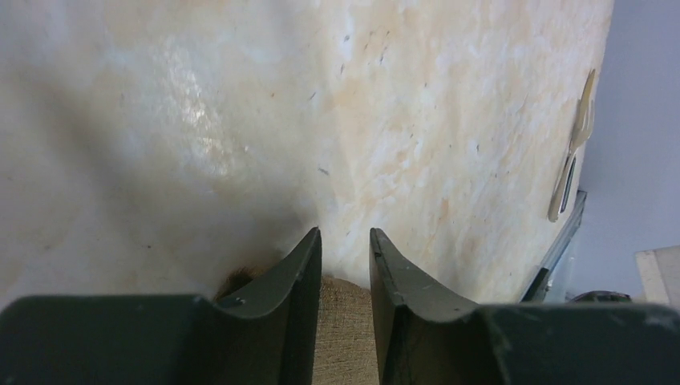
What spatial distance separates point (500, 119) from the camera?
28.1 cm

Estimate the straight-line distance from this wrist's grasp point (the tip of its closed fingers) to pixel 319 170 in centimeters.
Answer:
3.1

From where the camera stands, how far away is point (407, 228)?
0.722ft

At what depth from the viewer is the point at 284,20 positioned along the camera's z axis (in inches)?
4.79

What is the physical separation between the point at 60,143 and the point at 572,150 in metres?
0.551

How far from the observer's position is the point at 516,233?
399 mm

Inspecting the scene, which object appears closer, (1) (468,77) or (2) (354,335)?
(2) (354,335)

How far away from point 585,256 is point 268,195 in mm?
818

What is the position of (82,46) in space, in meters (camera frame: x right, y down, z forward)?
(-0.065, -0.036, 0.085)

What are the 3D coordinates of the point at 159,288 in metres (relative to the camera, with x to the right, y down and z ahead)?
(-0.062, 0.032, 0.115)

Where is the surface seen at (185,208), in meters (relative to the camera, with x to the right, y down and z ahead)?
(-0.053, 0.005, 0.114)

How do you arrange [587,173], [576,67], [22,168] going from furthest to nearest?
[587,173], [576,67], [22,168]

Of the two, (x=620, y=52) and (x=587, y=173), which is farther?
(x=587, y=173)

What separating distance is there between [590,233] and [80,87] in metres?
0.843

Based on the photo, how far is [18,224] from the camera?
0.085 metres

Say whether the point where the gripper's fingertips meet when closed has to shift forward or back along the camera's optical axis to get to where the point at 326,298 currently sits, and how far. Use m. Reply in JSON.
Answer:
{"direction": "forward", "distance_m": 0.019}

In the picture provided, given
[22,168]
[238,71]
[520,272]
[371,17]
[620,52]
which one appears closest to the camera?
[22,168]

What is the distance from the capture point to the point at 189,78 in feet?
0.341

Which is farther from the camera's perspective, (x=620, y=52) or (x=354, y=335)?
(x=620, y=52)

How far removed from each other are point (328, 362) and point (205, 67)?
0.144 metres

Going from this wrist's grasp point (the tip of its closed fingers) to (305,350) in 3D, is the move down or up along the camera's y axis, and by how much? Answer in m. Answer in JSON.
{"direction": "down", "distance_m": 0.029}

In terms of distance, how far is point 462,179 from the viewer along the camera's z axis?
25.8cm

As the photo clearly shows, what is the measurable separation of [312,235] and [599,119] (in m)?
0.642

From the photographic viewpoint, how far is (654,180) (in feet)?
1.882

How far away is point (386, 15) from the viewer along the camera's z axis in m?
0.157

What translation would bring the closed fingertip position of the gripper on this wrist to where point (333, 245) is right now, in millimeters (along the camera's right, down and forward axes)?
(-6, 7, 23)
